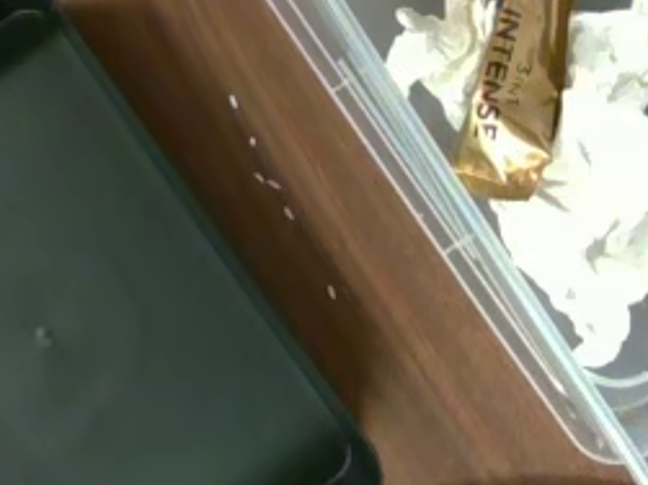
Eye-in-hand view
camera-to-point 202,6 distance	36 cm
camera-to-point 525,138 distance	34 cm
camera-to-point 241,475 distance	37 cm
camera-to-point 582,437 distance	38 cm
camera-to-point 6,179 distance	36 cm
